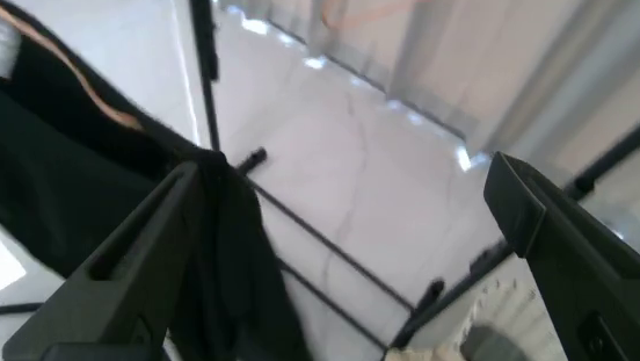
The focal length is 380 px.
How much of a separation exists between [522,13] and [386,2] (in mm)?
466

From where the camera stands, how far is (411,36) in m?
1.325

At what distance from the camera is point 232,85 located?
151.5 cm

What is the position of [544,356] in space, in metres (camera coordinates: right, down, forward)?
(0.432, 0.340, 0.723)

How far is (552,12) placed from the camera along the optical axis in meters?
1.018

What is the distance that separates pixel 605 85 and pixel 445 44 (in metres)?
0.494

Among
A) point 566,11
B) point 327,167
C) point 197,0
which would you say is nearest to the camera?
point 197,0

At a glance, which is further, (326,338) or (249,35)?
(249,35)

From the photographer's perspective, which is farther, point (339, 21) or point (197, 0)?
point (339, 21)

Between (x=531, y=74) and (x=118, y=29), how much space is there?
1.636 meters

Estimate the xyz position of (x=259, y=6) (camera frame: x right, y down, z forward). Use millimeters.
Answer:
(-280, -802, 1716)

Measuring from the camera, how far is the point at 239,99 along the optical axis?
148.0cm

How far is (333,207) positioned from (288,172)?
203 millimetres

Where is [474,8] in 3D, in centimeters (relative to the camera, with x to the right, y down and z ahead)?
(48.0, -53.2, 115.1)

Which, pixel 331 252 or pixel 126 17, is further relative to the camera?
pixel 126 17

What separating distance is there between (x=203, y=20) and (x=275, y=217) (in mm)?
641

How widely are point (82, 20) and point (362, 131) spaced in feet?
4.333

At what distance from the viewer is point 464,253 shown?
3.986 feet

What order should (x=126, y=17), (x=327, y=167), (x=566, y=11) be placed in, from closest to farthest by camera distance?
(x=566, y=11) → (x=327, y=167) → (x=126, y=17)

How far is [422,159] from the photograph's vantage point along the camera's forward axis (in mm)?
1415

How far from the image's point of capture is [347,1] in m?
1.451

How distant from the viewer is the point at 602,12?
0.935 meters

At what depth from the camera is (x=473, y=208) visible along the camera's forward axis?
1316mm
